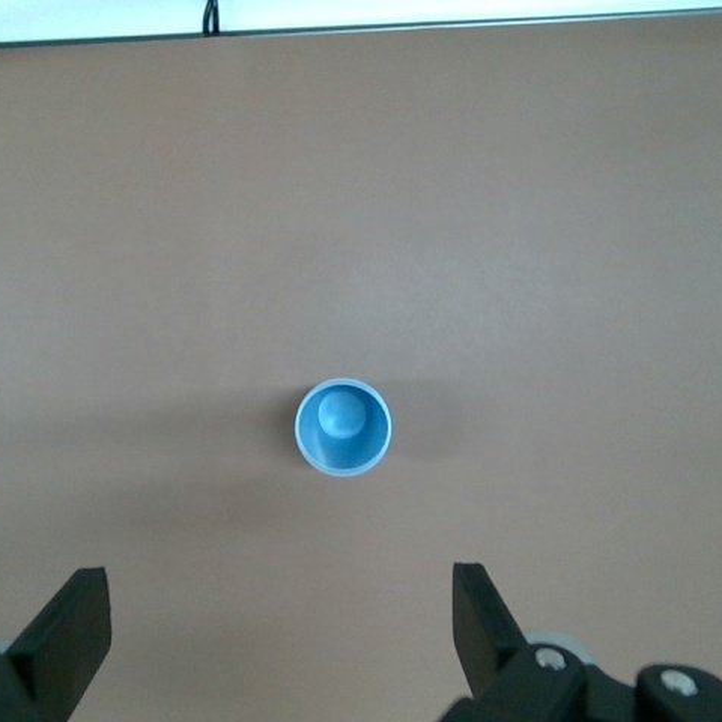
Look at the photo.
(1) from the fingertips, is the blue cup at (x=343, y=421) under 74 centimeters away
(yes/no)
Solution: yes
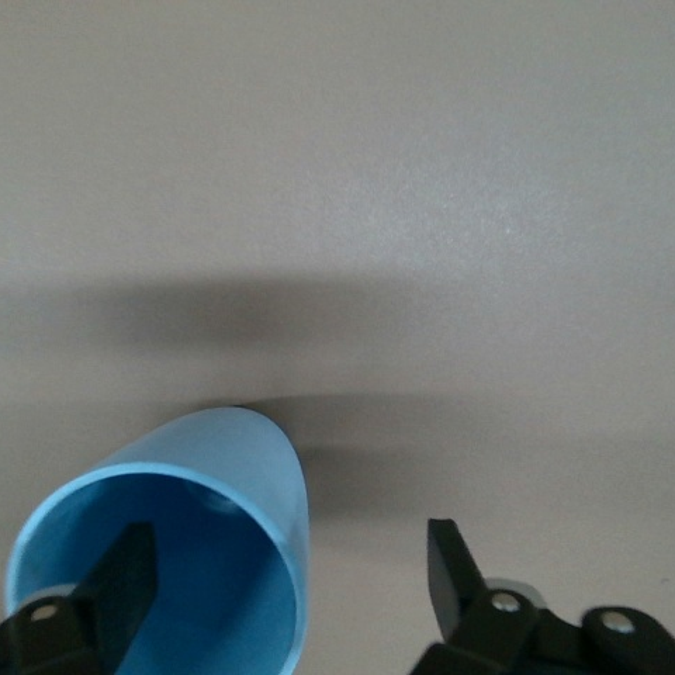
(2) from the fingertips, is the blue cup at (x=215, y=478) under 8.4 centimeters away
(yes/no)
Solution: yes
